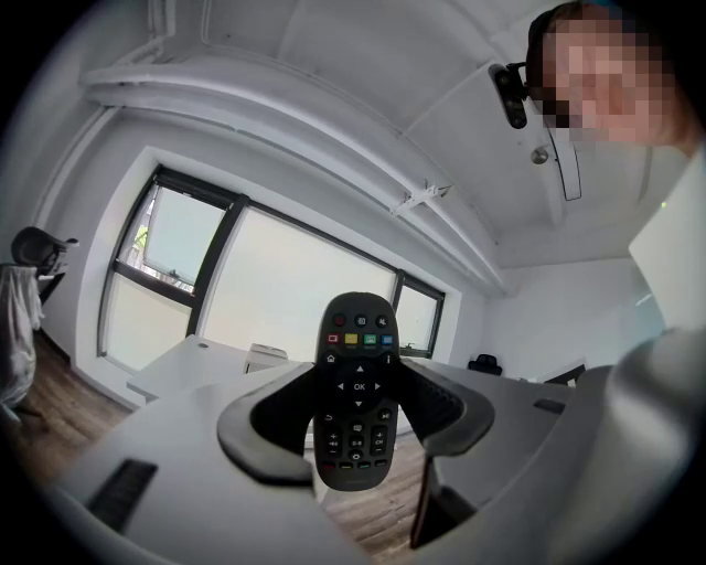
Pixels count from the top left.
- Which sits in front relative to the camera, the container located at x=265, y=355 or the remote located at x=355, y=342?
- The remote
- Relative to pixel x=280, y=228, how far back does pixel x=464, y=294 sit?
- Roughly 0.73 meters
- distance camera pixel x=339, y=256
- Roughly 1.55 meters
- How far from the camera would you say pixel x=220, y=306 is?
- Roughly 1.06 meters
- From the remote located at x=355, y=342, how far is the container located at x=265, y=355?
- Roughly 0.81 meters
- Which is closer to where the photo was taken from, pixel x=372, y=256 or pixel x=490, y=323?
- Pixel x=372, y=256
